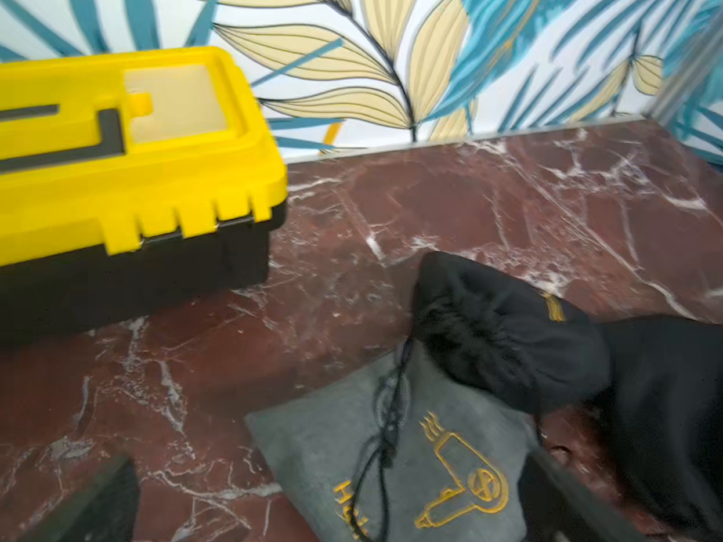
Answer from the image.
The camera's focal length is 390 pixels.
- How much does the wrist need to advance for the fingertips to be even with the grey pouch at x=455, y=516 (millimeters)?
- approx. 88 millimeters
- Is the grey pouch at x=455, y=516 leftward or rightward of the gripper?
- right
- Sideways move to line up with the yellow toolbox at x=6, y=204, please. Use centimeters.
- left 20.4 centimeters
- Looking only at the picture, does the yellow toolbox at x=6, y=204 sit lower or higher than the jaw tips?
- higher
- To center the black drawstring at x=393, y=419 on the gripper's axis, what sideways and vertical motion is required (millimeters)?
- right 51 millimeters / down 162 millimeters
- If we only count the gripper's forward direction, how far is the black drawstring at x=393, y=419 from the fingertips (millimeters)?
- approx. 152 millimeters
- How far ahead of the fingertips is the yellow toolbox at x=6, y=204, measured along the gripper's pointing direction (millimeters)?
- approx. 169 millimeters
